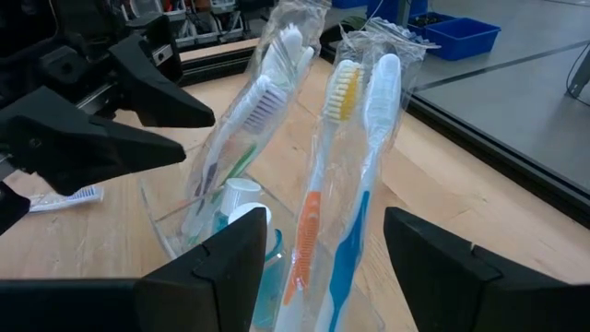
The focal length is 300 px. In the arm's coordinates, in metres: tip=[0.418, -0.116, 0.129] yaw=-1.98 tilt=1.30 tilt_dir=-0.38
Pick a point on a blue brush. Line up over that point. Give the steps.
Blue brush: at (351, 242)
Going straight down, the gripper lands at: (328, 296)
Error right in the picture: about 0.012 m
Error up in the picture: about 0.011 m
Picture right, in the arm's axes = (cos(yaw), sin(yaw)) = (cos(-1.98), sin(-1.98)) = (-0.398, -0.917)
Picture up, in the arm's axes = (-sin(yaw), cos(yaw)) = (0.917, -0.398)
Move = error right * picture right + error up * picture up = 0.012 * (-0.398, -0.917) + 0.011 * (0.917, -0.398) = (0.005, -0.015) m
Target = tip + move = (0.418, -0.116) + (0.005, -0.015) = (0.423, -0.131) m
Length of the move = sqrt(0.005^2 + (-0.015)^2) = 0.016 m
Lined up already (within 0.02 m)? 0.016 < 0.02, so yes
